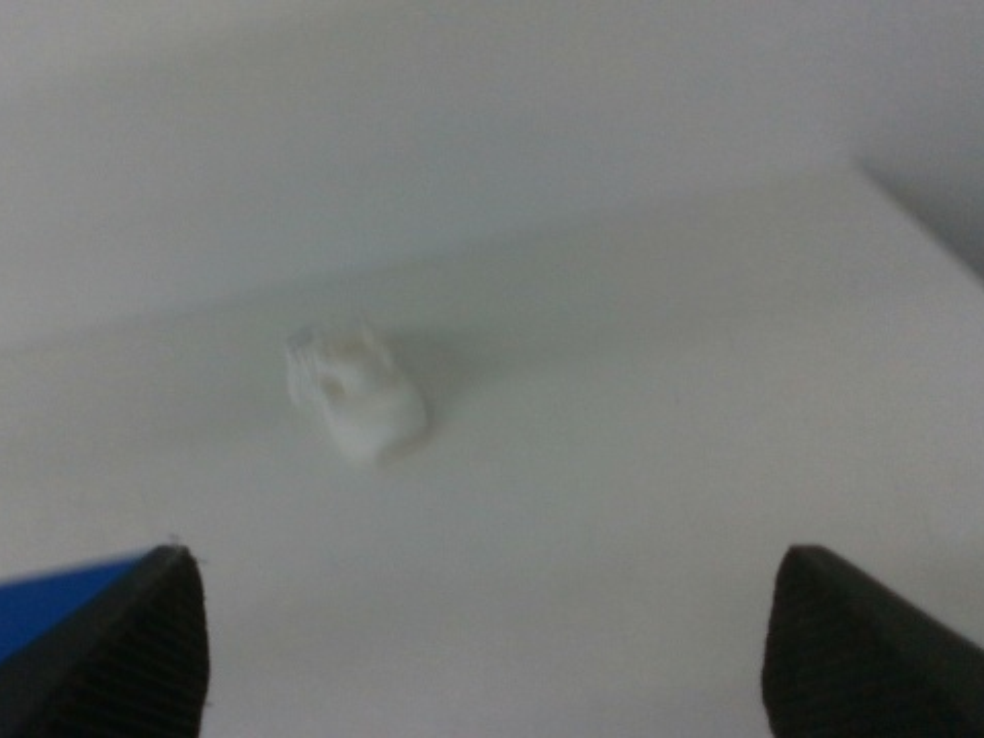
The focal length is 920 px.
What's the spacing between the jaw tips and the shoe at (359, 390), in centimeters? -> approx. 34.1 cm
